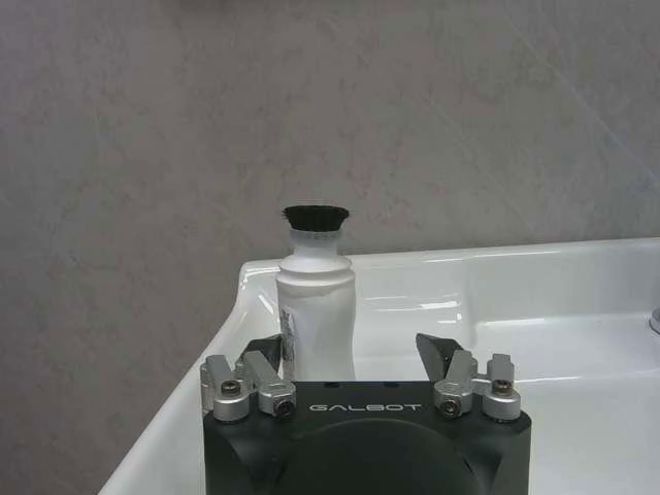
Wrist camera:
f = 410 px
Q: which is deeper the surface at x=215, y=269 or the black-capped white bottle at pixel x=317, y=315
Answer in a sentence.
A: Of the surface at x=215, y=269 and the black-capped white bottle at pixel x=317, y=315, the camera is farther from the surface at x=215, y=269.
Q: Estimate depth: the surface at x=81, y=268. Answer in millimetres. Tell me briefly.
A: The depth of the surface at x=81, y=268 is 453 mm.
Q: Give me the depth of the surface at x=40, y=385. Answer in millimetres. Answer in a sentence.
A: From the lens, the surface at x=40, y=385 is about 498 mm away.
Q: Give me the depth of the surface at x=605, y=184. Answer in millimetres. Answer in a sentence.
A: From the viewpoint of this photo, the surface at x=605, y=184 is 392 mm away.
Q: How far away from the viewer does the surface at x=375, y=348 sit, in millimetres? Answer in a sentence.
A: The range from the camera to the surface at x=375, y=348 is 351 mm.
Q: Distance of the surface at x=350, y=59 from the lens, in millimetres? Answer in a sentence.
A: From the viewpoint of this photo, the surface at x=350, y=59 is 379 mm away.
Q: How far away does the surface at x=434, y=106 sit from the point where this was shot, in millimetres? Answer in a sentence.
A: Looking through the camera, the surface at x=434, y=106 is about 384 mm away.
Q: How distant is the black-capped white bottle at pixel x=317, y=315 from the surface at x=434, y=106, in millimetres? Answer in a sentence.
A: The distance separating the surface at x=434, y=106 and the black-capped white bottle at pixel x=317, y=315 is roughly 276 mm.
